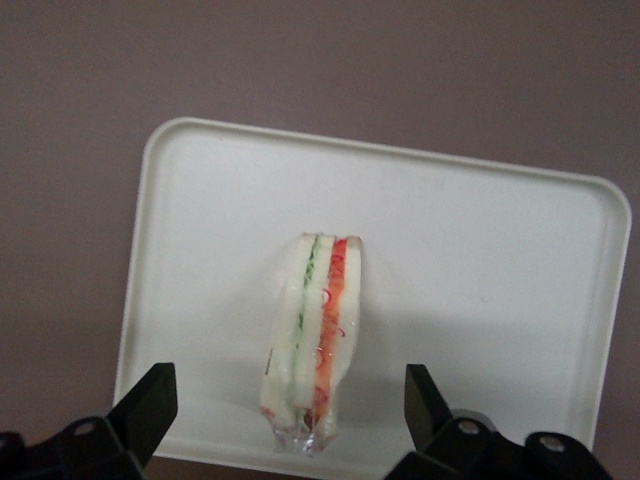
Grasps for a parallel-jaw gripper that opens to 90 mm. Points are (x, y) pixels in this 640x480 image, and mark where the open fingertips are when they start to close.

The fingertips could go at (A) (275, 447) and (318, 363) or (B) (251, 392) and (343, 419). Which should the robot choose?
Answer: B

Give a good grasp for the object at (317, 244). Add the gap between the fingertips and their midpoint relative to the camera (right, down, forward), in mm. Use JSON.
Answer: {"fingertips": [[257, 319], [372, 336]], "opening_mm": 76, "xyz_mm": [-5, 54, 253]}

